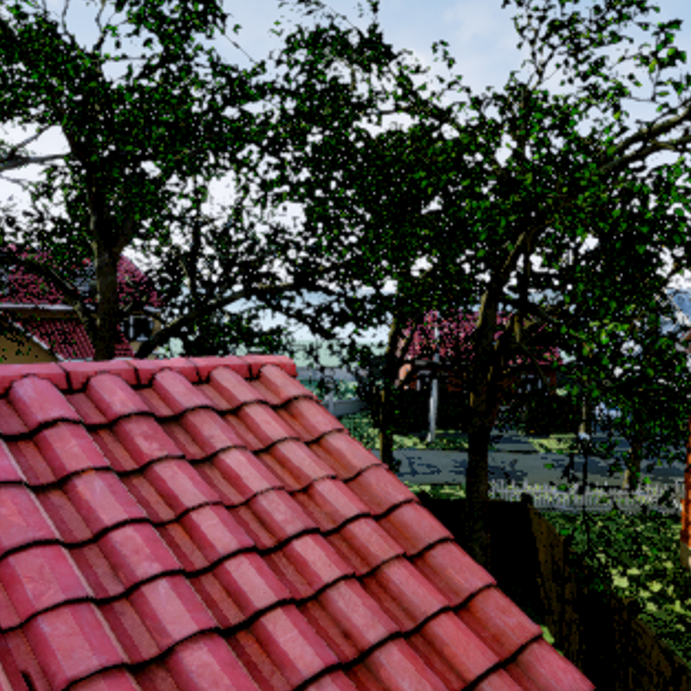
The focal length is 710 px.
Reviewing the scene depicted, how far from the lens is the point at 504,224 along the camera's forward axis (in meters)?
8.01

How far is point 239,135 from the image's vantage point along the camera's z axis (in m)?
14.4

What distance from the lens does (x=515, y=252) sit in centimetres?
1477

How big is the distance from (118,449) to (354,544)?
5.89 ft

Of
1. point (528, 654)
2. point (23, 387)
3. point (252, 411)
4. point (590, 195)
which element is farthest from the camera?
point (590, 195)

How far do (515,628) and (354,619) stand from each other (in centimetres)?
129

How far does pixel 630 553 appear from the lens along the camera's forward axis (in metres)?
22.0

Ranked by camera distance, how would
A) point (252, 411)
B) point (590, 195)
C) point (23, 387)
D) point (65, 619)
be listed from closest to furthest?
1. point (65, 619)
2. point (23, 387)
3. point (252, 411)
4. point (590, 195)

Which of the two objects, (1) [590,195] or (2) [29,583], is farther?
(1) [590,195]

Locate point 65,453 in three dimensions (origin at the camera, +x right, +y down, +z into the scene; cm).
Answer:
(-179, 69, 471)

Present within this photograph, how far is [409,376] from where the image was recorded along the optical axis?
24982mm

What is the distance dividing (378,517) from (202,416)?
63.1 inches

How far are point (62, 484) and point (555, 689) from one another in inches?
136

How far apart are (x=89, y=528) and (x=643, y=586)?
18.9 metres

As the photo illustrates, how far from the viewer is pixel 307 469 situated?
5.57 metres

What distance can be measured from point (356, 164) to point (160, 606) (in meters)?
10.7

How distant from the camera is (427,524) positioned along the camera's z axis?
219 inches

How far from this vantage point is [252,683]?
3786 millimetres

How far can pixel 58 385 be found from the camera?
17.7 ft

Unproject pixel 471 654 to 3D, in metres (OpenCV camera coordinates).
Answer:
(0.83, 2.00, 4.57)

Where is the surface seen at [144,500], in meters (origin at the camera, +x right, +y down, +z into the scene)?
(-1.29, 1.00, 4.73)

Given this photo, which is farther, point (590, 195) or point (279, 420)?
point (590, 195)

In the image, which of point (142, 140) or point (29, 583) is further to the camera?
point (142, 140)
